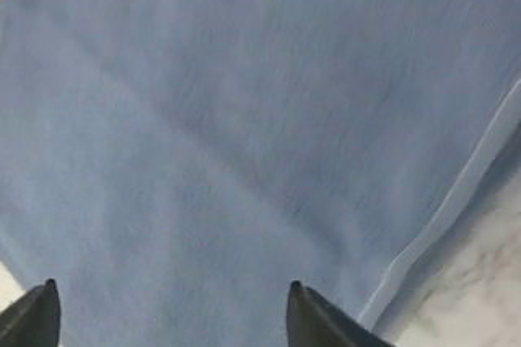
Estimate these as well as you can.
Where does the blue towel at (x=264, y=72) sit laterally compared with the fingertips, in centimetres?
right 3.4 centimetres
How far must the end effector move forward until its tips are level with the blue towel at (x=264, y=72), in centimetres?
11.1 centimetres
